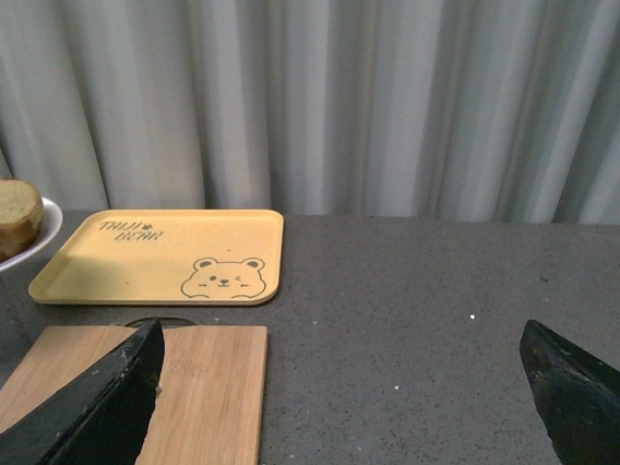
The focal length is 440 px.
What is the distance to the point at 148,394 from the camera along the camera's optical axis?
0.089 metres

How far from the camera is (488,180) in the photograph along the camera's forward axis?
0.693m

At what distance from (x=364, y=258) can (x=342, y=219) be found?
0.120 meters

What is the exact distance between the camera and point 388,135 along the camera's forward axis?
0.679m

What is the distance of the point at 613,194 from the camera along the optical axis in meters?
0.676

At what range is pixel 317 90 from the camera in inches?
25.00

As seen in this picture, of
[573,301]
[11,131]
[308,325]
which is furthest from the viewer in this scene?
[11,131]

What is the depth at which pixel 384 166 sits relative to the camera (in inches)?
27.71

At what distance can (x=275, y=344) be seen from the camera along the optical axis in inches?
18.16

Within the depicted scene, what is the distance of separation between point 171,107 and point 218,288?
0.927 feet

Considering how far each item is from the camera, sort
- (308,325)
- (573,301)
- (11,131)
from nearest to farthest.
1. (308,325)
2. (573,301)
3. (11,131)

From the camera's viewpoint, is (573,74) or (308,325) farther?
(573,74)

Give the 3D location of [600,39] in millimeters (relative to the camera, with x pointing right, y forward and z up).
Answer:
(378, 572, 251)

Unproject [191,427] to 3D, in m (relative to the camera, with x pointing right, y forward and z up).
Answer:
(-0.097, 0.350, -0.159)

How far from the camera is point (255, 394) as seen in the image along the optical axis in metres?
0.378

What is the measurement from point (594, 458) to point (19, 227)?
42.3cm

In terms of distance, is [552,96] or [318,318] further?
[552,96]

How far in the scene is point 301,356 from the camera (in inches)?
17.62

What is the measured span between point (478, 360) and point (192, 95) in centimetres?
52.2

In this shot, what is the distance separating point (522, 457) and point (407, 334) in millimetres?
156

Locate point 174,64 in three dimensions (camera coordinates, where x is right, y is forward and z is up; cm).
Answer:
(-19.1, 60.4, 23.6)

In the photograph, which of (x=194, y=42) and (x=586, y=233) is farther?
(x=586, y=233)

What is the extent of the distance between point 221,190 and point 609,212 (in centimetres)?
62.3
